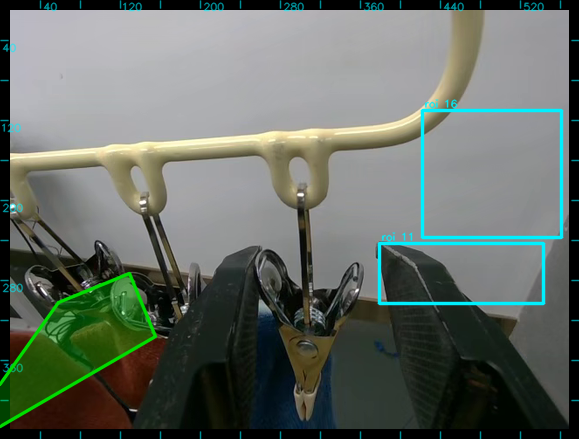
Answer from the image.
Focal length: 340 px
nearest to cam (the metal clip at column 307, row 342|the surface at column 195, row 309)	surface at column 195, row 309
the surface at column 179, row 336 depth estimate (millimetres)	65
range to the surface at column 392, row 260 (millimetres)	93
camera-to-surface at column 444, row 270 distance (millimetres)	77
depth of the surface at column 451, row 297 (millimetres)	69
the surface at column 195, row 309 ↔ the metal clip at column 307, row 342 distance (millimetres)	61
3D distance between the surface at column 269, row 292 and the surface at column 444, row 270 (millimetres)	49
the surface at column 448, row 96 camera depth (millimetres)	92
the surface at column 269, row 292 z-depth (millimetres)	102
